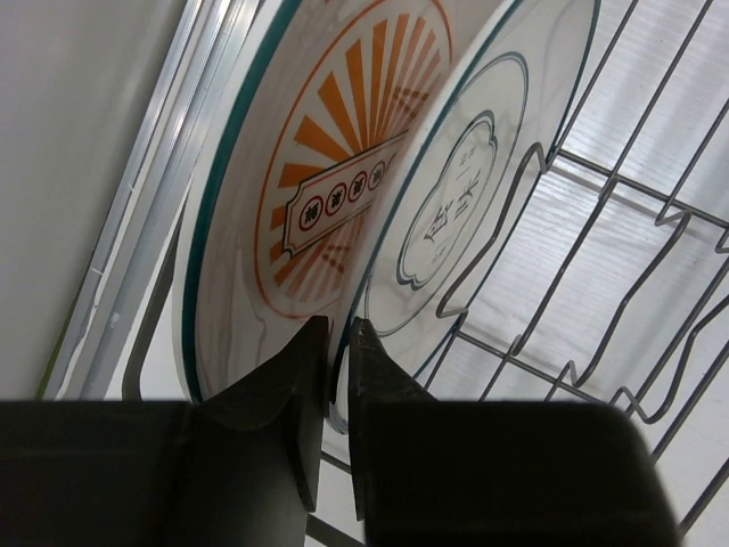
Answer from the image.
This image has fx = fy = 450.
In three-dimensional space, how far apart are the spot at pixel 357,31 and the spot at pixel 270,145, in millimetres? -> The distance is about 39 mm.
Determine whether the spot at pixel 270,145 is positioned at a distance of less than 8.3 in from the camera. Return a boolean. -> true
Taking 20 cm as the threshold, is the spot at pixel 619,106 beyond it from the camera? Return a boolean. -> true
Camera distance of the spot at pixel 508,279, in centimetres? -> Estimated at 26.2 cm.
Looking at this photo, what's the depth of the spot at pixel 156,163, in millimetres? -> Its depth is about 305 mm.
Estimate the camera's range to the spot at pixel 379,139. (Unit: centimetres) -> 15.5 cm.
